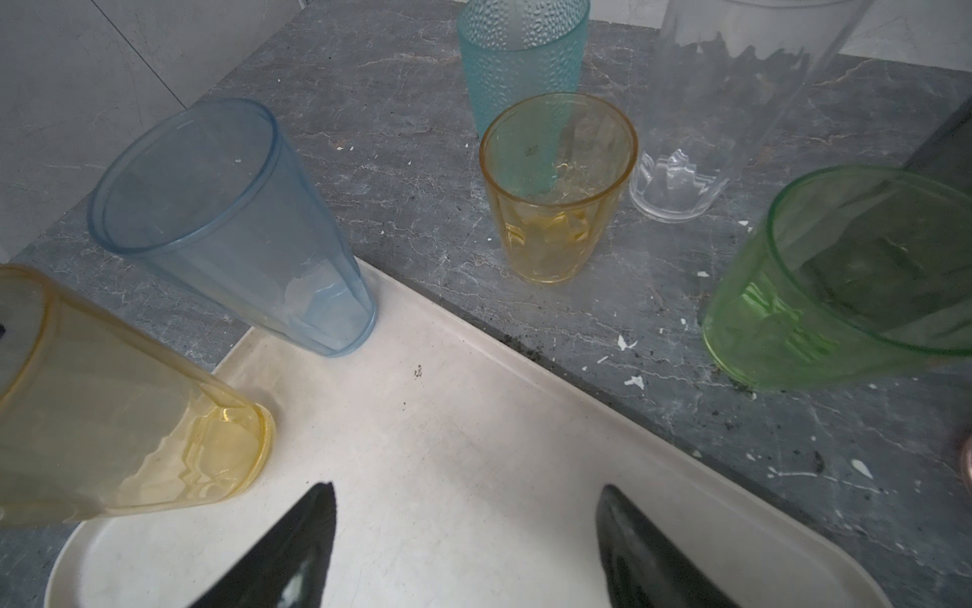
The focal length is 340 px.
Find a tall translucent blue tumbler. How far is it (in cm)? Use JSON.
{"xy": [228, 210], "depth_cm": 12.4}
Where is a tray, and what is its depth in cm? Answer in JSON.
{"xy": [467, 454], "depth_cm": 20.7}
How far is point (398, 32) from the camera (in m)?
0.443
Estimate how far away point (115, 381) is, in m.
0.128
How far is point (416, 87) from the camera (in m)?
0.385
